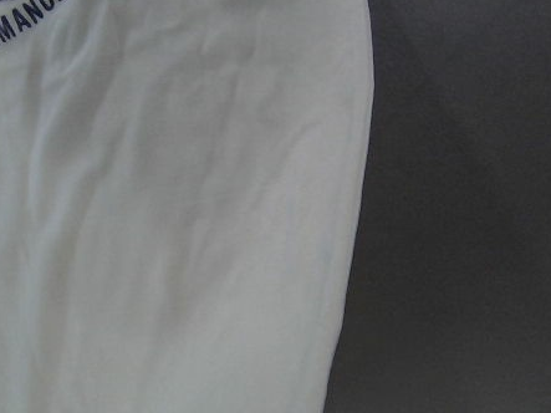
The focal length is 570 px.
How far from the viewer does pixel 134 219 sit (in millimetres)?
243

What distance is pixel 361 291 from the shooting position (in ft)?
0.77

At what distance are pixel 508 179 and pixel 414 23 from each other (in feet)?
0.23

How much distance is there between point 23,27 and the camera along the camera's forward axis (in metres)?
0.25

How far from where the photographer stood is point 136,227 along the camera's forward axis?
0.799 feet

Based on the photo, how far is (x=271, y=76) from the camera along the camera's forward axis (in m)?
0.23

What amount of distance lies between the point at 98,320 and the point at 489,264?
0.537 ft

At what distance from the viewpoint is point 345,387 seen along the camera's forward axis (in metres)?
0.24

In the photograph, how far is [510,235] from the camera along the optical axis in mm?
225

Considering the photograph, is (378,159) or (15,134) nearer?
(378,159)

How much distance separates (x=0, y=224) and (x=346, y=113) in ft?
0.53

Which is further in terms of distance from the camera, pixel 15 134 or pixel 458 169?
pixel 15 134

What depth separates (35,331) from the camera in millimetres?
253

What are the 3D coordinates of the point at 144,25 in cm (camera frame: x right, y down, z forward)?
(-5.5, -7.6, 24.0)

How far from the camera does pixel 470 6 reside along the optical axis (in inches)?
8.81

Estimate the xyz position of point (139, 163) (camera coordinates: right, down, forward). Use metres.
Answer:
(-0.058, -0.018, 0.243)

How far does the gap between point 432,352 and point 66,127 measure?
0.589 feet

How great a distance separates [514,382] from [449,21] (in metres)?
0.14

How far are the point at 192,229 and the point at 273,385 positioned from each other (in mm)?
76

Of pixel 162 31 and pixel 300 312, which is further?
pixel 162 31

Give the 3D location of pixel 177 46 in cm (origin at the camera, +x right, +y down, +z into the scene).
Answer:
(-4.1, -6.6, 23.8)
